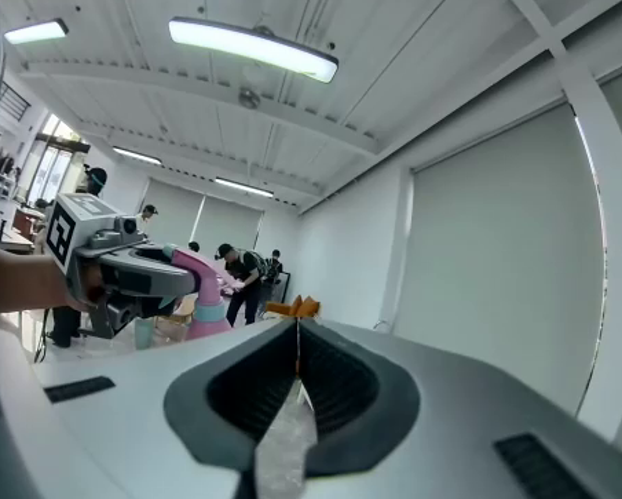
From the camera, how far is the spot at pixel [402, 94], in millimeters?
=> 1304 mm
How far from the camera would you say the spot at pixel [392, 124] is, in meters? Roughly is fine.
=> 1.67 m
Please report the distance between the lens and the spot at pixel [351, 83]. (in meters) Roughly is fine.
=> 1.31 m
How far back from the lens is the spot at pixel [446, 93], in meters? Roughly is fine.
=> 1.04 m
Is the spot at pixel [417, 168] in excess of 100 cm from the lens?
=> yes
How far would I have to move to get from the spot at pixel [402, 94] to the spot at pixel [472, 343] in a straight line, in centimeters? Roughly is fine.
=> 185 cm
